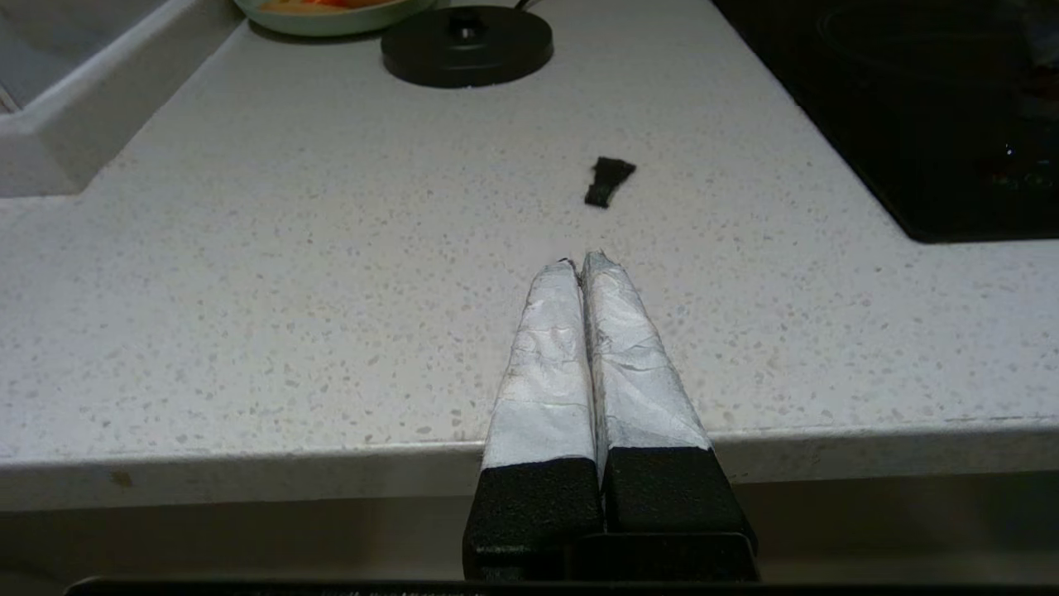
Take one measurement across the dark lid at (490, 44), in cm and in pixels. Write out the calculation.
True size ~ 13.1 cm
Endpoints: (382, 52), (551, 41)
Size in the image = sqrt((551 - 382)**2 + (52 - 41)**2) = 169 px
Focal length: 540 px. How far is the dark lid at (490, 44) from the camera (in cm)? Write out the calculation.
Depth = focal length * true size / size in the image = 540 * 13.1 / 169 = 41.9 cm
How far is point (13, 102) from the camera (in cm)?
29.2
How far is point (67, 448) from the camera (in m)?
0.194
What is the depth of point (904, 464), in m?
0.212
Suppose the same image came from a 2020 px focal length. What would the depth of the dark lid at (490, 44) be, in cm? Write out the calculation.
Depth = focal length * true size / size in the image = 2020 * 13.1 / 169 = 156.6 cm
